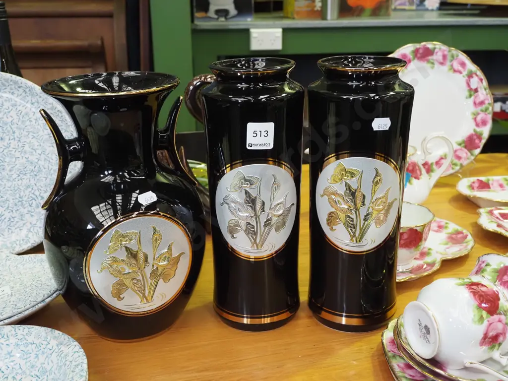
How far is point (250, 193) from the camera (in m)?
0.598
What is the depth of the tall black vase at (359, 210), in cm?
64.8
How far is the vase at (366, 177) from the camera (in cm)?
64.8
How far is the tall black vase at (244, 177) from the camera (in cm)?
65.3
